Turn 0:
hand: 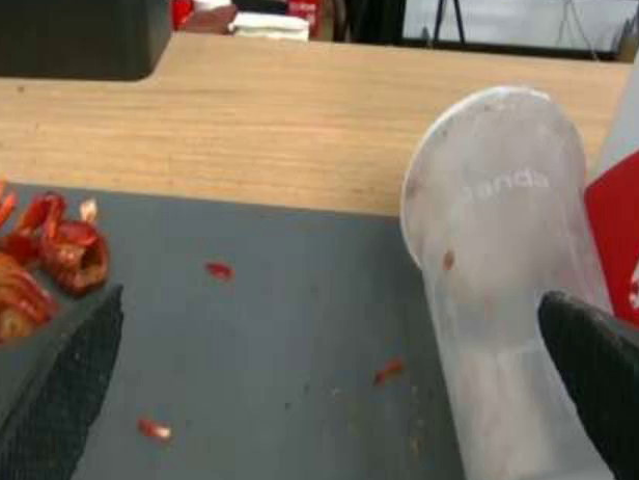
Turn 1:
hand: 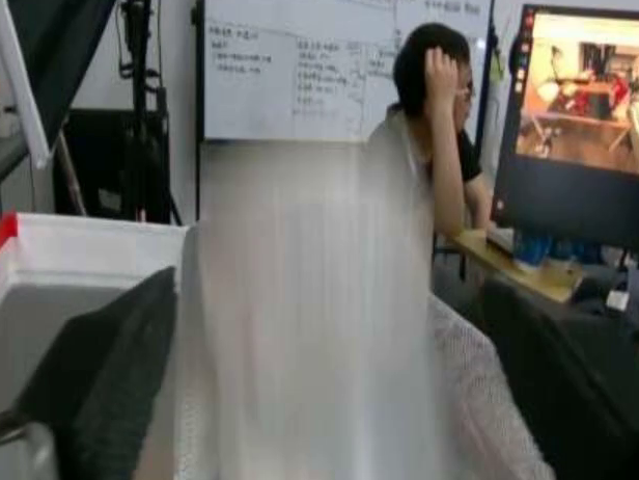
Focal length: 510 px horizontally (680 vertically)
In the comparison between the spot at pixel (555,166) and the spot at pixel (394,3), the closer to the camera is the spot at pixel (555,166).
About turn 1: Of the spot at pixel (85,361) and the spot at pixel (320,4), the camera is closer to the spot at pixel (85,361).
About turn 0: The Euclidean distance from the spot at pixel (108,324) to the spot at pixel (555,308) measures 10 centimeters.
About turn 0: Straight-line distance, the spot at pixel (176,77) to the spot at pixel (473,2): 225 centimeters.
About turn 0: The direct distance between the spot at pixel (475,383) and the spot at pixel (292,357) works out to 10 centimeters.
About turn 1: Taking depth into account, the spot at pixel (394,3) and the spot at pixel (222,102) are 90 centimeters apart.
